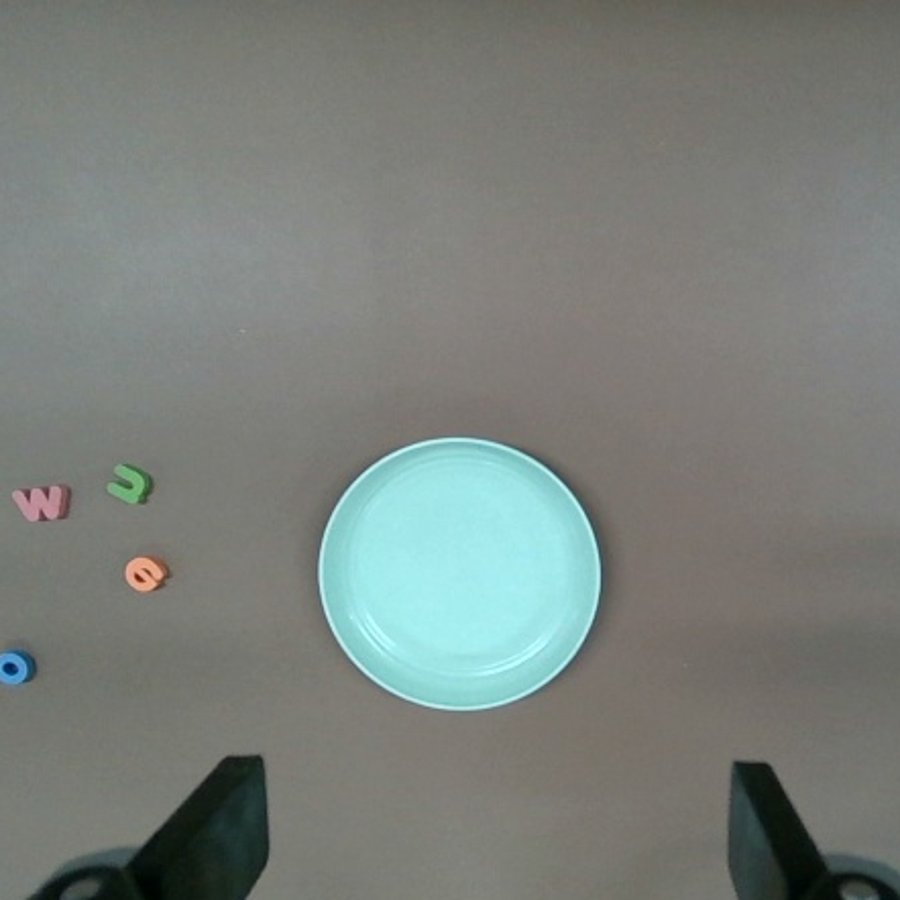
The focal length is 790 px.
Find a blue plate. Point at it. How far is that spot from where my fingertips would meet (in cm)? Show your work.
Where the fingertips would meet: pixel (504, 778), depth ~ 16.4 cm
Blue plate: pixel (459, 569), depth ~ 57.5 cm
Forward = object depth - fingertip depth = 57.5 - 16.4 = 41.1 cm
Right of the fingertips ~ -6.0 cm
Down from the fingertips ~ -0.4 cm
Total distance = sqrt(forward**2 + right**2 + down**2) = sqrt(41.1**2 + (-6.0)**2 + (-0.4)**2) = 41.5 cm
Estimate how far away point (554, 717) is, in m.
0.598
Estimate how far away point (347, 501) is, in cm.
54.6
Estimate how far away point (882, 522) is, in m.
0.573
